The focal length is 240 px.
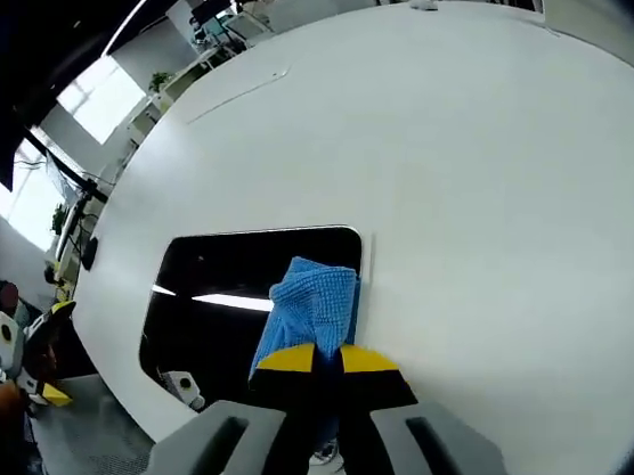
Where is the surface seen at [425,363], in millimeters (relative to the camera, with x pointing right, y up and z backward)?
(60, -70, -109)

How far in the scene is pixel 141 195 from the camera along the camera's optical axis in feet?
1.324

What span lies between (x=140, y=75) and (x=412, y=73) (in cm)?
565.5

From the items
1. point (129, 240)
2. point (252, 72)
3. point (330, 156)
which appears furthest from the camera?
point (252, 72)

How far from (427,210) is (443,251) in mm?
32

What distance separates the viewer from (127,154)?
346.5 cm

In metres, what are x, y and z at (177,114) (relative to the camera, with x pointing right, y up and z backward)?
(-0.487, 0.431, -0.652)

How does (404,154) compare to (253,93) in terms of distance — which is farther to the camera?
(253,93)

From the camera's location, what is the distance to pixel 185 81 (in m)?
2.856

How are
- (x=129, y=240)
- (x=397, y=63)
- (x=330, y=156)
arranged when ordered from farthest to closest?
(x=129, y=240) → (x=397, y=63) → (x=330, y=156)

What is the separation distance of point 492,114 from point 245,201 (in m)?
0.267

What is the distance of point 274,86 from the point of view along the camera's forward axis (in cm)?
37.8

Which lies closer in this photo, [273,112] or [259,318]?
[259,318]

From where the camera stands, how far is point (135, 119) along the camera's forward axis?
313.5 cm

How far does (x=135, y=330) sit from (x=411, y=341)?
30.3 centimetres

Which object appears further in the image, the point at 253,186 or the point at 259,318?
the point at 253,186

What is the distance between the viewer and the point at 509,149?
143 millimetres

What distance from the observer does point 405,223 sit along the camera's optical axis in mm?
154

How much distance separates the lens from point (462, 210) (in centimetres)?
14.1

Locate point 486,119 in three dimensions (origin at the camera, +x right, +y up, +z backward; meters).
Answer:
(0.162, 0.113, -0.166)

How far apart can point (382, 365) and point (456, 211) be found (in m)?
0.113

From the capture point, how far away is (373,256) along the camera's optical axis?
0.151 meters
